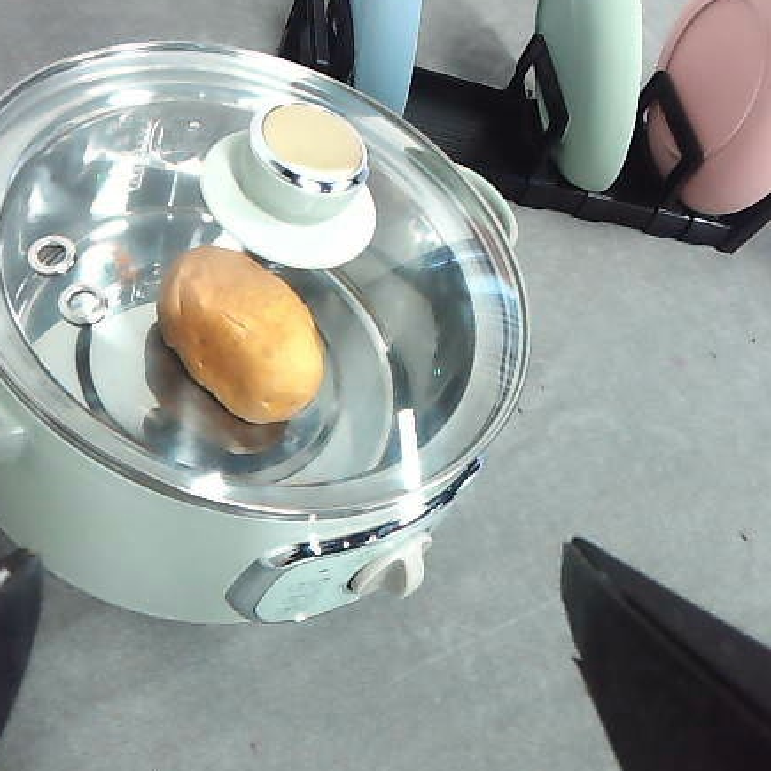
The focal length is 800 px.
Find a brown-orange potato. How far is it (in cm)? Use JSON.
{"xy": [241, 330], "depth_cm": 35.8}
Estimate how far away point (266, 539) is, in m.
0.28
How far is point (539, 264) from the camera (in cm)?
61.0
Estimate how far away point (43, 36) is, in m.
0.57
